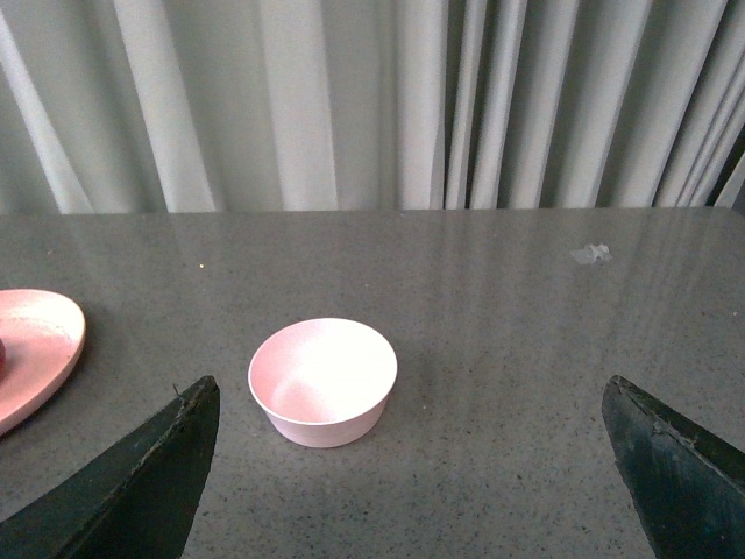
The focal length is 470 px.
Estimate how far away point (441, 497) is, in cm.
32.8
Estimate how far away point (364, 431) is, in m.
0.372
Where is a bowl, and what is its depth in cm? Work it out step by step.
Location: (323, 380)
Edges: (269, 419), (385, 337)
Apparent size = √((385 - 269)² + (419 - 337)²) = 142 px
Real size ≈ 12.1 cm
Depth = focal length × real size / apparent size = 470 × 12.1 / 142 = 40.0 cm
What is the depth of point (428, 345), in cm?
47.1
